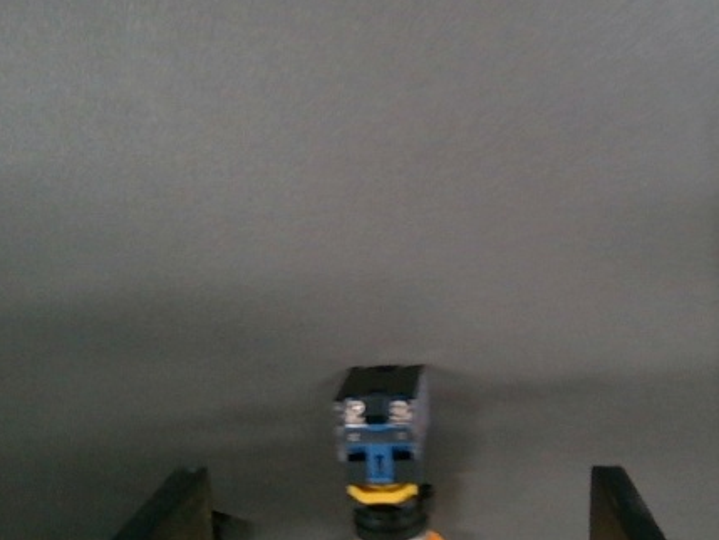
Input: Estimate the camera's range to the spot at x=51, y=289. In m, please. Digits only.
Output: 0.275
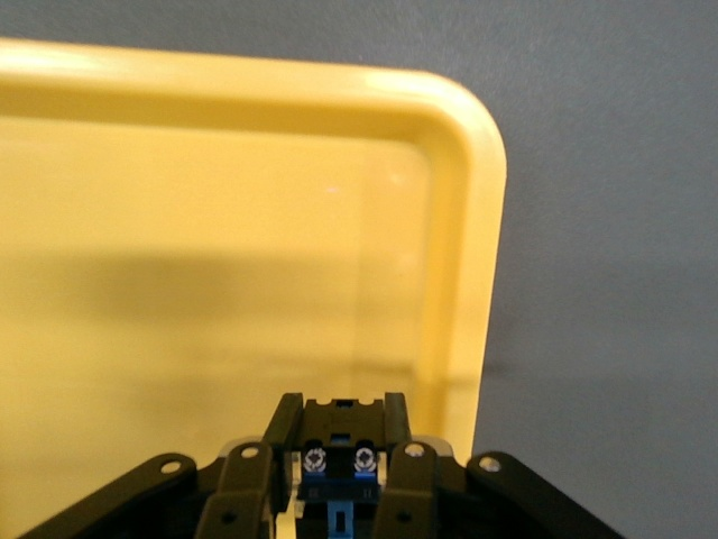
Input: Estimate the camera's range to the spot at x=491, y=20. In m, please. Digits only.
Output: 0.185
